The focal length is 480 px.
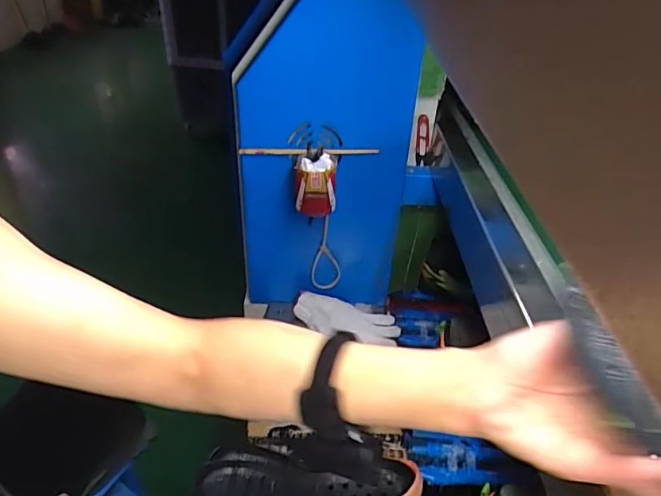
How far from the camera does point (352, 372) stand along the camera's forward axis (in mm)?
354

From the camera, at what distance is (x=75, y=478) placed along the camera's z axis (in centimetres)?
82.5

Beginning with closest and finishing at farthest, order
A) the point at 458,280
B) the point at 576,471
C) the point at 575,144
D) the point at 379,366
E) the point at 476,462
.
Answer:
the point at 576,471
the point at 379,366
the point at 476,462
the point at 575,144
the point at 458,280

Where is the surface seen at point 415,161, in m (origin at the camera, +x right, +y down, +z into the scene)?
(0.148, -0.151, 0.844)

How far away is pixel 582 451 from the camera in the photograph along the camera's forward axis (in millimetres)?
272

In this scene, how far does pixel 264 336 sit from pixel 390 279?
625 millimetres

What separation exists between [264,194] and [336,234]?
206mm

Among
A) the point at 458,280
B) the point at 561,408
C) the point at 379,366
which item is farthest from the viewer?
the point at 458,280

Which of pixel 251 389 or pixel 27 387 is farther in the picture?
pixel 27 387

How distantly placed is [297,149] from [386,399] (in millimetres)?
533

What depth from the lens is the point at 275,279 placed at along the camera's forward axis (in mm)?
969

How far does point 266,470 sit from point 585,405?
0.469 metres

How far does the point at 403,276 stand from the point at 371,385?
0.632m

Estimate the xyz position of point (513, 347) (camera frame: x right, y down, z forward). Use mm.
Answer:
(121, 66, 323)

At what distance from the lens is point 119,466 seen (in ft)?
2.821

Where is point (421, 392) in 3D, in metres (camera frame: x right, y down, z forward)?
(0.063, 0.099, 0.334)

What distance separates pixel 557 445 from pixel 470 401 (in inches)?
2.15

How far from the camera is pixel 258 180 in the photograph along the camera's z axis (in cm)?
83.8

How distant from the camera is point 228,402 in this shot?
0.378m

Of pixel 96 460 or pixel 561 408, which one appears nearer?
pixel 561 408

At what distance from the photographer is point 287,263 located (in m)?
0.945

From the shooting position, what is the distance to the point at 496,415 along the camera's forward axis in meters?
0.306

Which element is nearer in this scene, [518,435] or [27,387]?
[518,435]
